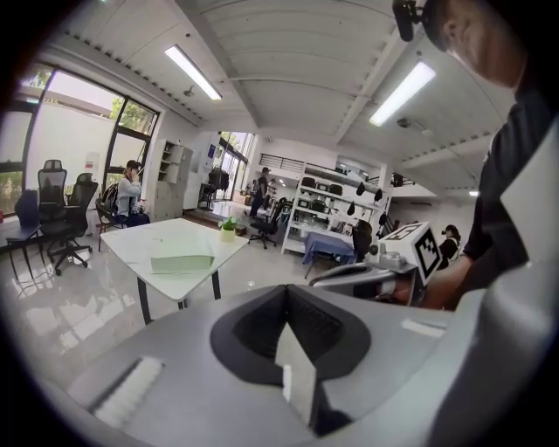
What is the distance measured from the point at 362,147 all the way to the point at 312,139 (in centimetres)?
124.8

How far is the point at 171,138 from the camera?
2354mm

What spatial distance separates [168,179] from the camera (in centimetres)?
234.6

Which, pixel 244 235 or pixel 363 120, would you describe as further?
pixel 244 235

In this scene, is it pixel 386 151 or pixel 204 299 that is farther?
pixel 386 151

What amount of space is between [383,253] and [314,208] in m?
2.555

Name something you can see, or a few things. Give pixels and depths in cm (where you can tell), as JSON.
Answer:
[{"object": "person", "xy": [131, 188]}, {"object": "folder", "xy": [182, 261], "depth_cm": 43.2}]

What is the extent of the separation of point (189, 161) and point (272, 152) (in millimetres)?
3237

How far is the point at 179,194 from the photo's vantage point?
110.11 inches

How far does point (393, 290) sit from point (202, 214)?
3.931 m

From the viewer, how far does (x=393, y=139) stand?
1.910 meters

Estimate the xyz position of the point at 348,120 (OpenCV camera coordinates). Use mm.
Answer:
(1115, -1725, 1790)

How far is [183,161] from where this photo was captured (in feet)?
8.575

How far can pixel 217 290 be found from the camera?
90.0 cm

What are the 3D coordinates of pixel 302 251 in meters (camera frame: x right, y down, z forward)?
(0.407, 0.613, 2.649)

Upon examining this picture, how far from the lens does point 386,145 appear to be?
2220 mm

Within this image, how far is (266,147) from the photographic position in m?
4.982
